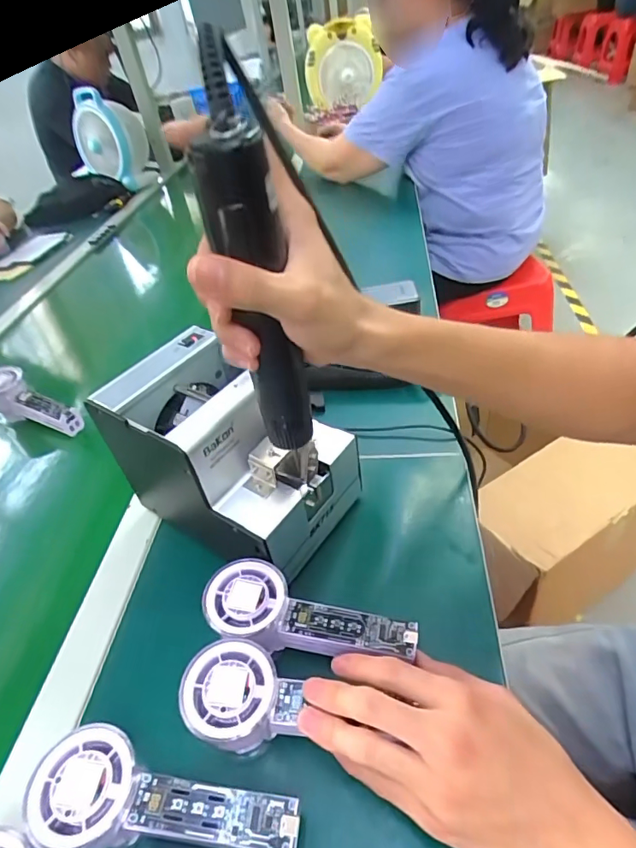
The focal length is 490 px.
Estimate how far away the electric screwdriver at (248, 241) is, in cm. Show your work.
Edges: (200, 26), (291, 450)
Physical size across the line of sight ≈ 23.7 cm
Size in pixels = sqrt((291 - 200)^2 + (450 - 26)^2) = 434 px
Distance from the camera = focal length * physical size / size in pixels = 490 * 23.7 / 434 = 26.8 cm
